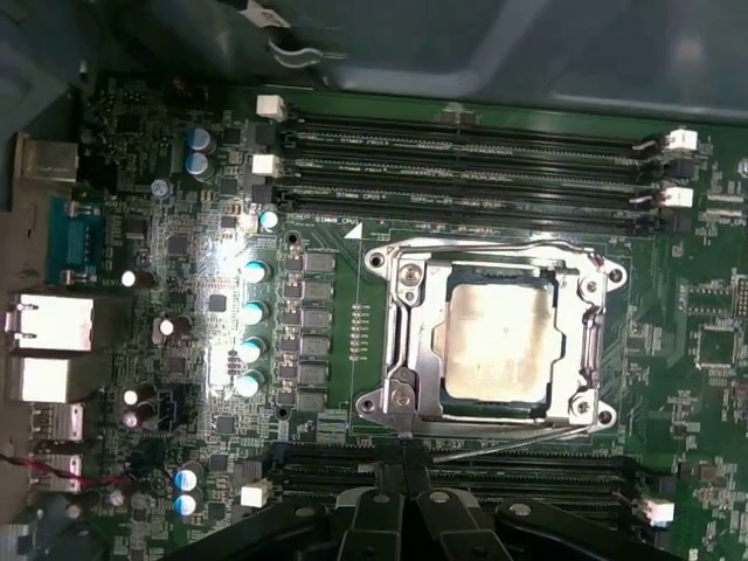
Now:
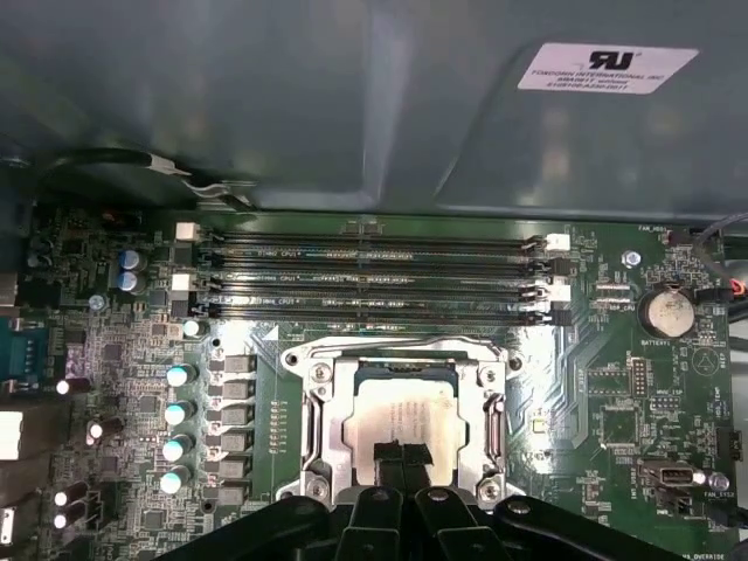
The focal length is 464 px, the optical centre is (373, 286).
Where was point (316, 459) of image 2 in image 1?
[401, 367]
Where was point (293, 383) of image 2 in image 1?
[377, 287]
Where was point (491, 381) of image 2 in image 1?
[592, 292]
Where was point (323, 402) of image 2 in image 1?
[410, 307]
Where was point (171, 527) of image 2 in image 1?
[244, 433]
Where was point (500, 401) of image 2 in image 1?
[600, 314]
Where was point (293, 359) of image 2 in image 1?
[377, 260]
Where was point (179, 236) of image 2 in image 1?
[261, 111]
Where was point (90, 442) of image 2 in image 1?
[157, 340]
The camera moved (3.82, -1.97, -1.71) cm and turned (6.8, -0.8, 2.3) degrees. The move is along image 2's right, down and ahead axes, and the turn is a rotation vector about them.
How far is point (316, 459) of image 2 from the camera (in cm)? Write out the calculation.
Same point in image 1: (401, 367)
Lens distortion: small
With the camera's turn undone = (401, 367) rotated by (-6.8, 0.8, -2.3) degrees = (413, 424)
Disparity in x = 413 - 316 = 97 px
Pixels from centre = 413 - 373 = 40 px
Depth = (focal length · move right - pixels from centre · move ahead) / disparity = (464 · 3.82 - 40 · (-1.71)) / 97 = (1772.48 - (-68.4)) / 97 = 1840.88 / 97 = 19.0 cm
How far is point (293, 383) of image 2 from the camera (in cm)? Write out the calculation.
Same point in image 1: (377, 287)
Lens distortion: small
With the camera's turn undone = (377, 287) rotated by (-6.8, 0.8, -2.3) degrees = (385, 342)
Disparity in x = 385 - 293 = 92 px
Pixels from centre = 385 - 373 = 12 px
Depth = (focal length · move right - pixels from centre · move ahead) / disparity = (464 · 3.82 - 12 · (-1.71)) / 92 = (1772.48 - (-20.52)) / 92 = 1793 / 92 = 19.5 cm
